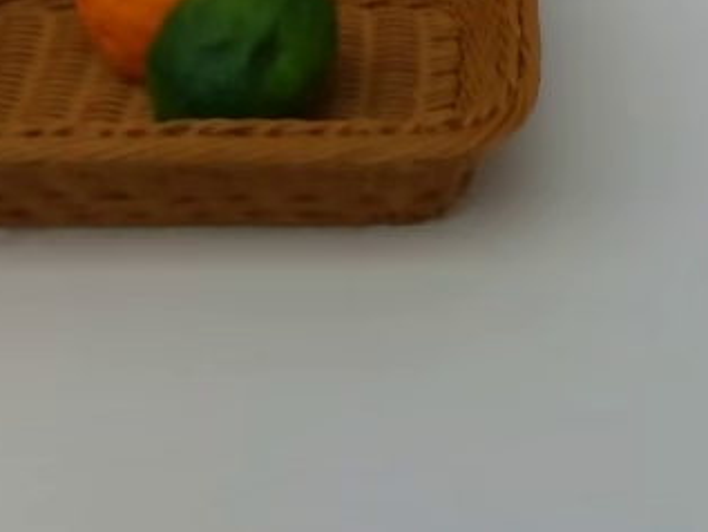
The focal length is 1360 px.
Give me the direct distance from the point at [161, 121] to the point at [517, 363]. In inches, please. Just about 6.8 inches.
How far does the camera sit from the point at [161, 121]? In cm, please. Somewhere near 55.4 centimeters.
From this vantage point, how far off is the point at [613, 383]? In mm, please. 483 millimeters, roughly.
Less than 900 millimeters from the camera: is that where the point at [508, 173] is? yes
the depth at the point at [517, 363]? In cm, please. The camera is 49.5 centimeters from the point at [517, 363].
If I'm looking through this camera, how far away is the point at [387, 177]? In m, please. Approximately 0.520 meters.
